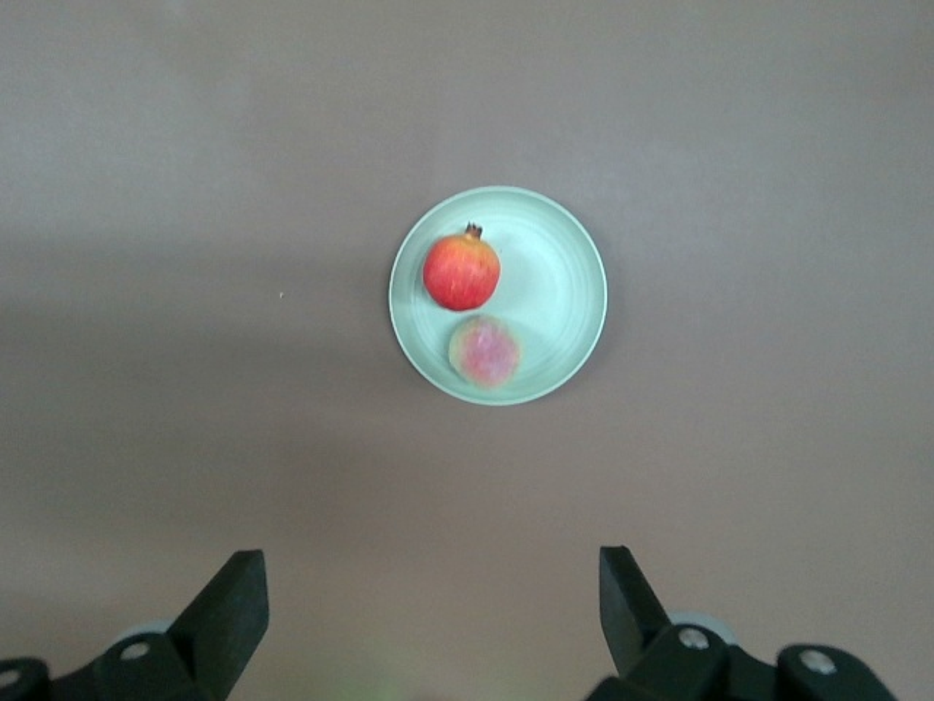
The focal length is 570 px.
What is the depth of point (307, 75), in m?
0.575
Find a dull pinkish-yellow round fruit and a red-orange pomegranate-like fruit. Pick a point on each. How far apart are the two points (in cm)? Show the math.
Dull pinkish-yellow round fruit: at (485, 351), depth ≈ 56.4 cm
Red-orange pomegranate-like fruit: at (461, 263), depth ≈ 53.8 cm
Difference in the image plane ≈ 8.6 cm
Depth difference = 56.4 − 53.8 = 2.6 cm
Straight-line distance = √(difference in the image plane² + depth difference²) = √(8.6² + 2.6²) = 9.0 cm
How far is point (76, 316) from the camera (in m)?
0.649
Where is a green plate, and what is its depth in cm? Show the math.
Position in the image: (549, 295)
Edge pixels: (498, 187), (498, 405)
Span in the image = 405 − 187 = 218 px
Actual span ≈ 22.9 cm
Distance from the camera = focal length × actual span ÷ span in the image = 570 × 22.9 ÷ 218 = 59.9 cm
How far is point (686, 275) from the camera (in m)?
0.590
